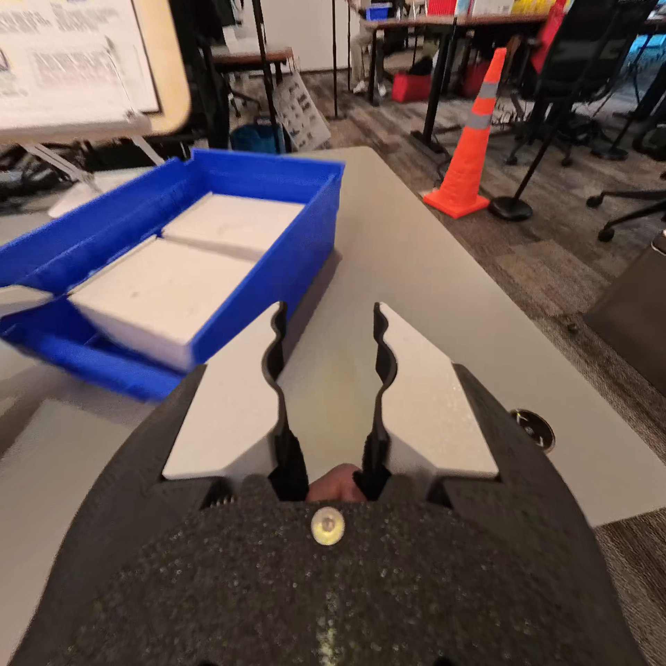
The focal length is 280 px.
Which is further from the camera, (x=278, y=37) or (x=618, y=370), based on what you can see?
(x=278, y=37)

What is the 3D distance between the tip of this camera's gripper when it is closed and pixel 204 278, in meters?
0.165

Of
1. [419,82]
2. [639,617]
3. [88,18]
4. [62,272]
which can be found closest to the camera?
[62,272]

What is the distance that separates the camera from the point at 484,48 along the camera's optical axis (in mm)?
3212

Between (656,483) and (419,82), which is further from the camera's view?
(419,82)

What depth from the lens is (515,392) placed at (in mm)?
238

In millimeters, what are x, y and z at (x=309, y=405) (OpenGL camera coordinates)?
(-20, -61, -237)

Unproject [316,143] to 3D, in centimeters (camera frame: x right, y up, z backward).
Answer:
(-12.4, 145.5, -214.1)

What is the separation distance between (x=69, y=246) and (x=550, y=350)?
0.461m

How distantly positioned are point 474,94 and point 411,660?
16.928 feet

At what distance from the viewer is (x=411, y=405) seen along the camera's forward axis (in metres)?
0.078

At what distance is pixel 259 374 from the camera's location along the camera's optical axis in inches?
3.48

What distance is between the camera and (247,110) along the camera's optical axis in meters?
3.477

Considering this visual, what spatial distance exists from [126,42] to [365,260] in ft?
1.377

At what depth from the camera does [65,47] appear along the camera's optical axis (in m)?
0.354

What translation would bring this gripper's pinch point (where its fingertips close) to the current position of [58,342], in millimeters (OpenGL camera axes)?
(-211, -23, -64)

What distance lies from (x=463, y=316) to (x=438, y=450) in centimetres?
26.3

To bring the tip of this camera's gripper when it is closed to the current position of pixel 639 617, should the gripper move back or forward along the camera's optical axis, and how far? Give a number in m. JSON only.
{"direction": "forward", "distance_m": 0.443}

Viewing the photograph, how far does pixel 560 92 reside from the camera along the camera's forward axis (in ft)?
6.225

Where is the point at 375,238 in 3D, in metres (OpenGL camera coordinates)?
(0.062, 0.136, -0.403)

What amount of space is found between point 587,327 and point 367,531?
146.4 cm

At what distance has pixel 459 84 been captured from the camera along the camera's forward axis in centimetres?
364.1

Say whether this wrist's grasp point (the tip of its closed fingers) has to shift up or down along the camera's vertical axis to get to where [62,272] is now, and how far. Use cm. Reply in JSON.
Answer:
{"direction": "up", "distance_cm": 4.0}

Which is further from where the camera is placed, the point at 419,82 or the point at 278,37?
the point at 278,37

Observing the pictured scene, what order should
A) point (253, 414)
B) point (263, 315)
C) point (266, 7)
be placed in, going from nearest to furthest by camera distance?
point (253, 414), point (263, 315), point (266, 7)

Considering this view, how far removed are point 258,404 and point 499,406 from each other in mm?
67

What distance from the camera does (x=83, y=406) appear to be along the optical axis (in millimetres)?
242
